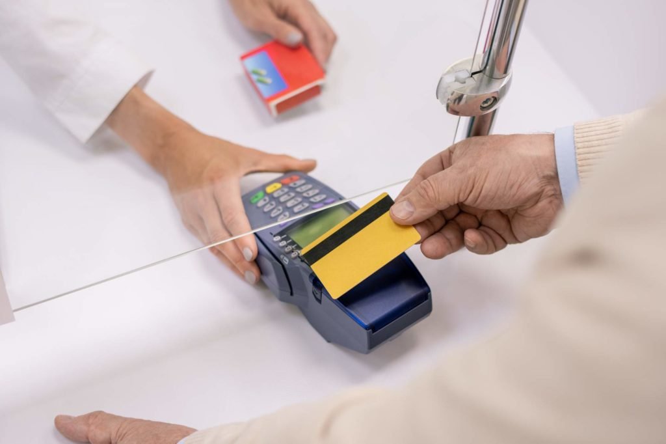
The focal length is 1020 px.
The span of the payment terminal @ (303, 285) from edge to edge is 0.101m.
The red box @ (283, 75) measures 0.074m across.
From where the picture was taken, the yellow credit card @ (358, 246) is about 0.840m away.
